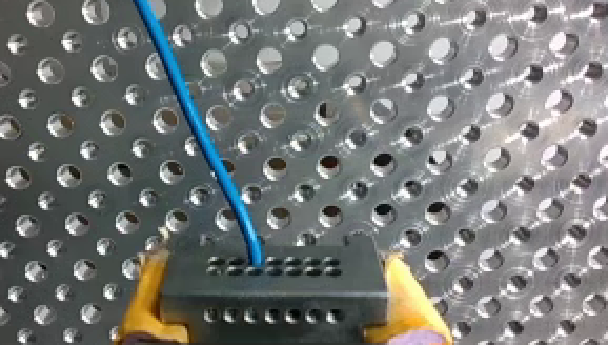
<question>need distance the dark grey connector seen at (272,274) to point (590,64)</question>
<answer>162 mm</answer>
<question>For this image, determine the depth of point (590,64).</question>
<answer>227 mm</answer>
<question>The dark grey connector seen at (272,274) or point (13,299), which one's closer?</question>
<answer>The dark grey connector seen at (272,274)</answer>
<question>From this vantage point, how far off is point (413,116)?</question>
<answer>232 mm</answer>
<question>i need the depth for point (476,62)</question>
<answer>226 mm</answer>
<question>distance camera point (325,165)</question>
<answer>243 mm</answer>
